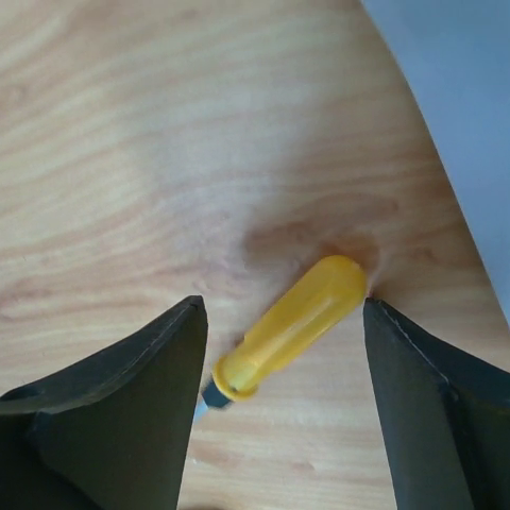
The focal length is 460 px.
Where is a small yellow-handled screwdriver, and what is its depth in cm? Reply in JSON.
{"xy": [296, 324], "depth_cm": 14.5}
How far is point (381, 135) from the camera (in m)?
0.122
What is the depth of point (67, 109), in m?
0.152
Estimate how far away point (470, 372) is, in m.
0.083
